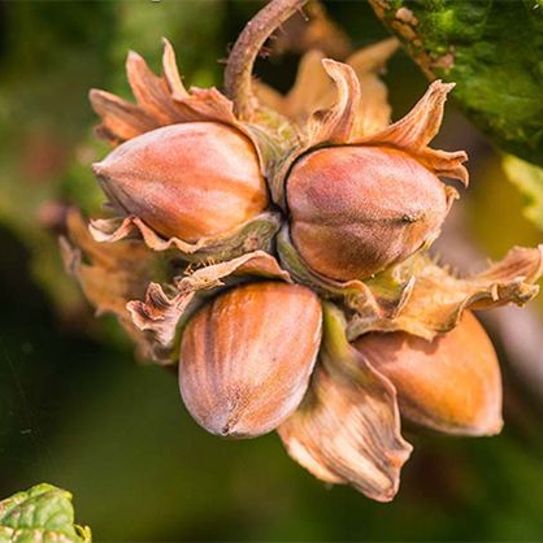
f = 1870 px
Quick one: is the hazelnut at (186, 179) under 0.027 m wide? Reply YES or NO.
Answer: YES.
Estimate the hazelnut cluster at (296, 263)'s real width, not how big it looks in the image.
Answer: Roughly 0.058 m.
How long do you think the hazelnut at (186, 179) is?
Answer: About 0.019 m.
